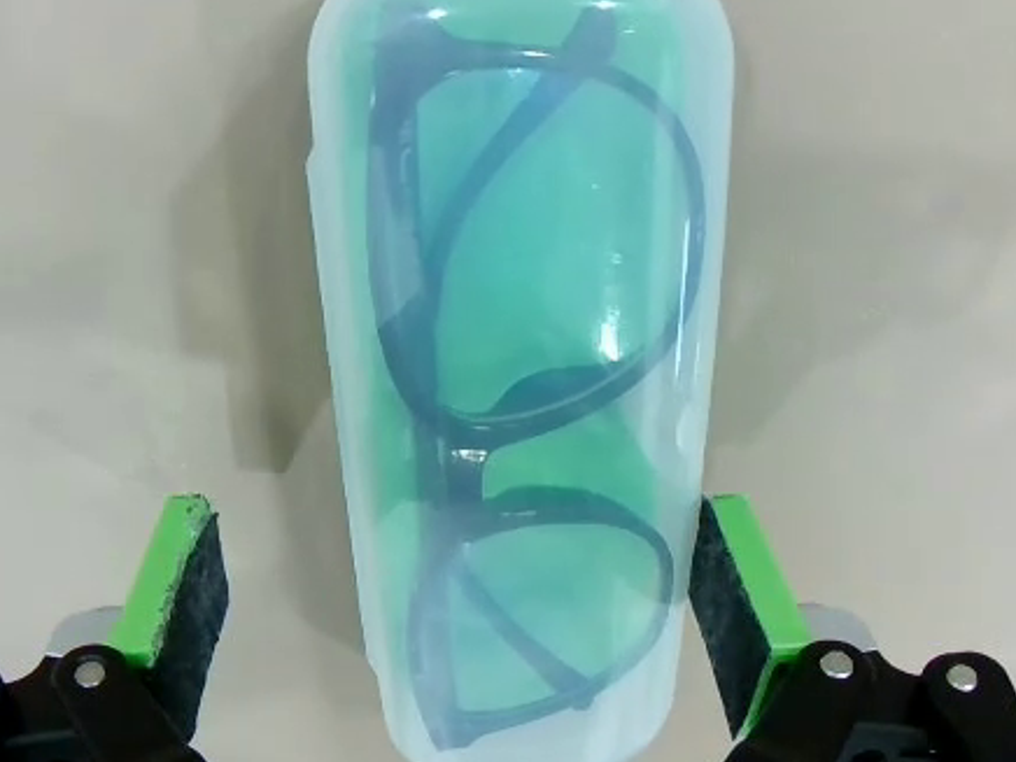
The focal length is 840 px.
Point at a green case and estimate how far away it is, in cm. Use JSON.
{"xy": [513, 322], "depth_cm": 11.4}
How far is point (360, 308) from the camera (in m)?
0.114
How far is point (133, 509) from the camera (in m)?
0.159
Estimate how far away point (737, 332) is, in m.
0.159
